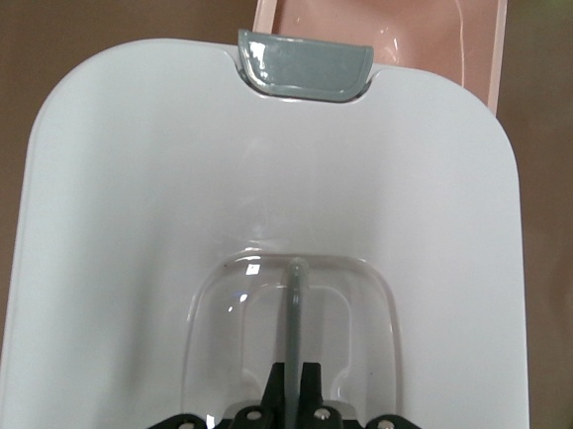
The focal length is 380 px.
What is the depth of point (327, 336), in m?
0.180
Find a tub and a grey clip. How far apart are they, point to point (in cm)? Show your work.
Tub: pixel (397, 39), depth ≈ 45.3 cm
Grey clip: pixel (306, 64), depth ≈ 17.7 cm
Gap in the image plane ≈ 18.7 cm
Depth gap = 45.3 - 17.7 = 27.6 cm
Distance = sqrt(gap in the image plane^2 + depth gap^2) = sqrt(18.7^2 + 27.6^2) = 33.3 cm
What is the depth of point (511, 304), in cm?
18.2
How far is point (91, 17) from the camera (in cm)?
35.6
